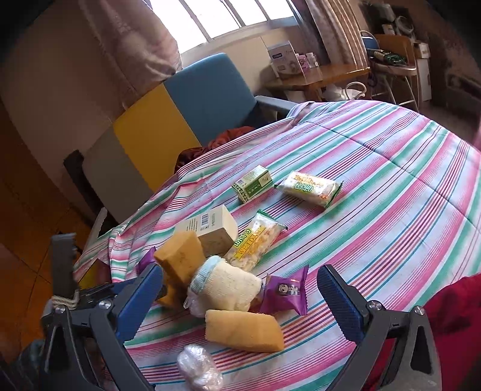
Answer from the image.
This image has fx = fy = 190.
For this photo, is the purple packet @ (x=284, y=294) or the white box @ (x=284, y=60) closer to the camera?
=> the purple packet
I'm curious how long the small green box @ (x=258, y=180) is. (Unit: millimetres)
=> I'd guess 70 millimetres.
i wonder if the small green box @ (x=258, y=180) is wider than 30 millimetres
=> yes
